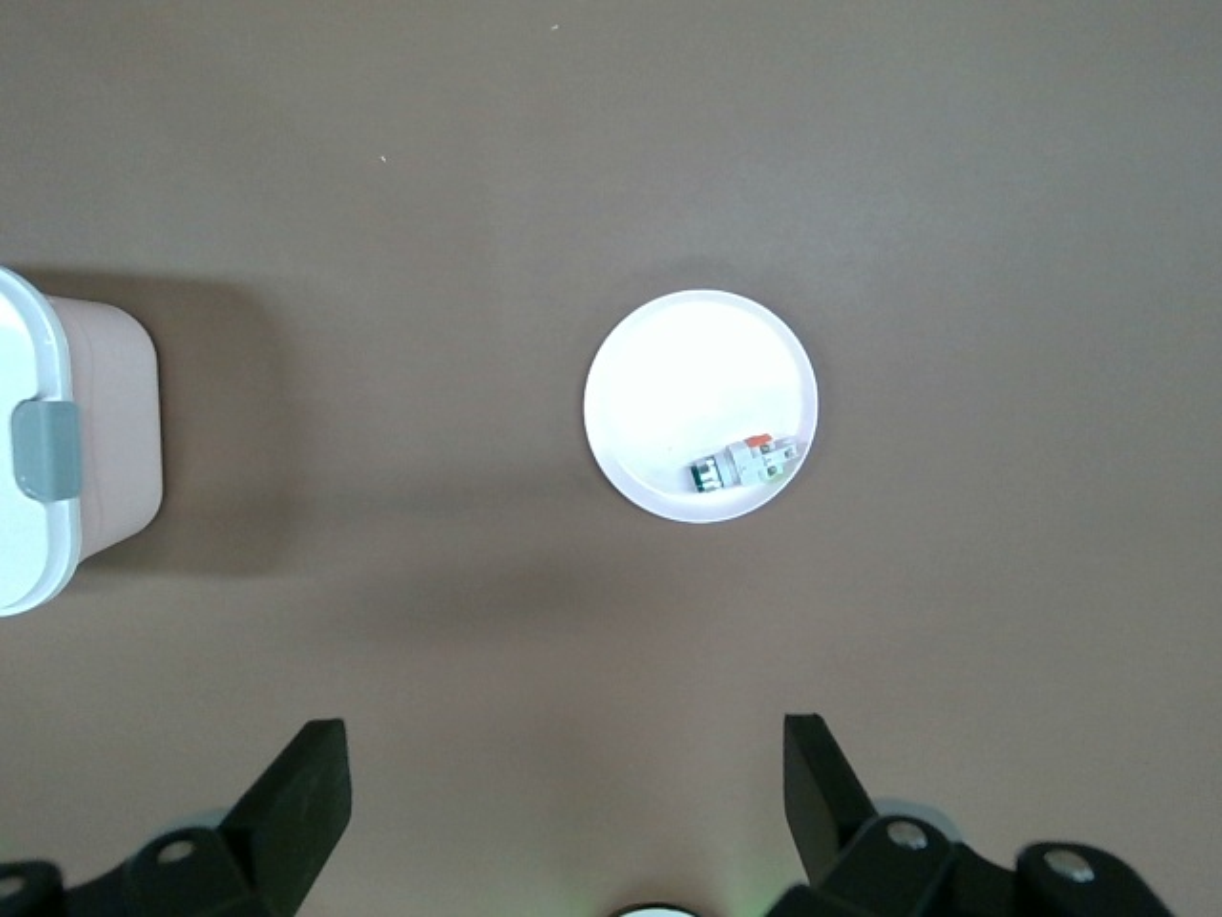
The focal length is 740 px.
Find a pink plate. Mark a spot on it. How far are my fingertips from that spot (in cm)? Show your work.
Where the fingertips would meet: at (566, 730), depth ≈ 16.4 cm
Pink plate: at (671, 383), depth ≈ 59.5 cm
Forward = object depth - fingertip depth = 59.5 - 16.4 = 43.1 cm
Right of the fingertips ≈ 5.5 cm
Down from the fingertips ≈ -12.3 cm
Distance = √(forward² + right² + down²) = √(43.1² + 5.5² + (-12.3)²) = 45.2 cm
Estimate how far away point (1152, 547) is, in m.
0.602
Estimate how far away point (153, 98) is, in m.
0.587
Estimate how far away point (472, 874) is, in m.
0.679
